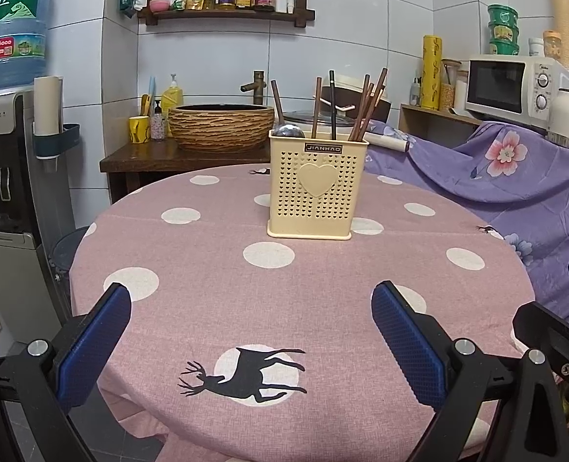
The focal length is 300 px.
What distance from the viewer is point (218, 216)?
1.701 feet

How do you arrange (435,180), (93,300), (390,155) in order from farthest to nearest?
(390,155) > (435,180) > (93,300)

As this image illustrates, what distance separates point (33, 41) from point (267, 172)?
823mm

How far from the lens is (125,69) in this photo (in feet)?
3.064

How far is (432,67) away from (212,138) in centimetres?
107.1

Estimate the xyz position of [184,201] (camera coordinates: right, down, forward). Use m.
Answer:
(-0.195, -0.057, 0.563)

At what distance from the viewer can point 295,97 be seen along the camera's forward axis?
4.167ft

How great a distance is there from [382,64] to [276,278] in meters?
1.344

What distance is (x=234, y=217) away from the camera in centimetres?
51.9

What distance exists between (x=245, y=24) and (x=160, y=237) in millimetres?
1114

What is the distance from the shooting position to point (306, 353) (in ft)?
0.871

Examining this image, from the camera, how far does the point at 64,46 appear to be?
2.114ft

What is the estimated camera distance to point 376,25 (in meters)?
1.163

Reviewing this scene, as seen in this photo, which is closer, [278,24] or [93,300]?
[93,300]

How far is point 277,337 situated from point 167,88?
3.844 feet

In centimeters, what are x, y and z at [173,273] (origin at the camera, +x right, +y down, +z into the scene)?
(-13.7, 5.6, 35.6)

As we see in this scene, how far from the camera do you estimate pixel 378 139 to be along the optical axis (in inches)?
36.10

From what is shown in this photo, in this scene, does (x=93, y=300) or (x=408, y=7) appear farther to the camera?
(x=408, y=7)

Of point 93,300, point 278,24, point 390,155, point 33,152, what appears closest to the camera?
point 93,300

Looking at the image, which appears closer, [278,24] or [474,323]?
[474,323]

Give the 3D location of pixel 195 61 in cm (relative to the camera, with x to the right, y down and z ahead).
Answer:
(-37.8, -73.7, 111.0)

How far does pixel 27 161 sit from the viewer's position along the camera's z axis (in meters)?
0.584

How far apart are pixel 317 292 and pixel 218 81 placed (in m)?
1.144
